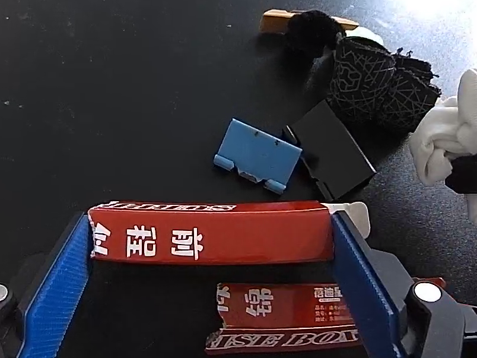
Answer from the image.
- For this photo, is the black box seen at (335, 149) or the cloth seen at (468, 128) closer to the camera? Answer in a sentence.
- In this photo, of the black box seen at (335, 149) and the cloth seen at (468, 128), the one closer to the camera is the cloth.
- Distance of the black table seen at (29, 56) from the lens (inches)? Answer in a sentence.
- The range from the camera to the black table seen at (29, 56) is 7.3 inches.
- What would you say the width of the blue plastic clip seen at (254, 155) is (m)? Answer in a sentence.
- To fit around the blue plastic clip seen at (254, 155), the fingers should spread 0.021 meters.
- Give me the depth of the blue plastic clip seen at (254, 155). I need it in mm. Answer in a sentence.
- The range from the camera to the blue plastic clip seen at (254, 155) is 149 millimeters.
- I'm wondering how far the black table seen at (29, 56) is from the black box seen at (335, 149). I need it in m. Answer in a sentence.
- Between the black box seen at (335, 149) and the black table seen at (29, 56), the distance is 0.167 meters.
